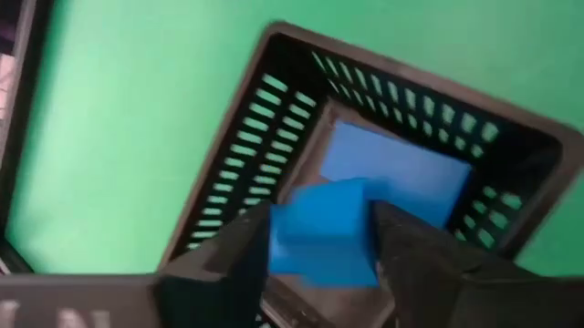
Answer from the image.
From the lens, the spot at [340, 292] is about 16 centimeters away.
The spot at [59, 53] appears at a camera distance of 33 centimeters.
Taking depth into account, the spot at [340, 292] and the spot at [59, 53] are 39 centimeters apart.
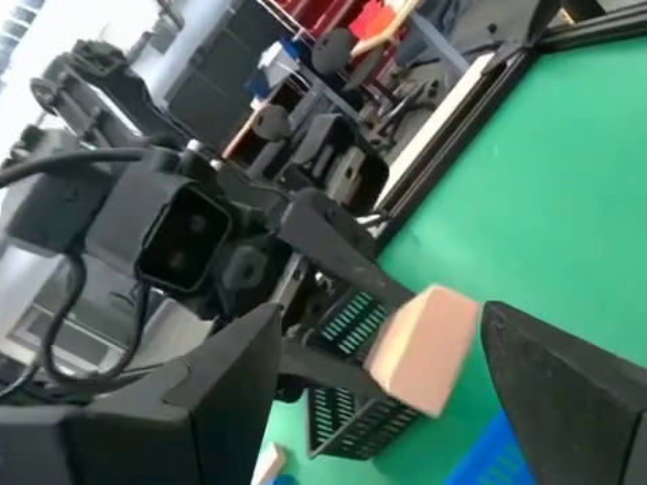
From the lens, the spot at [298, 299] is about 22 centimeters away.
The spot at [232, 30] appears at a camera distance of 365 centimeters.
Taking depth into account, the spot at [232, 30] and the spot at [298, 299] are 395 centimeters apart.
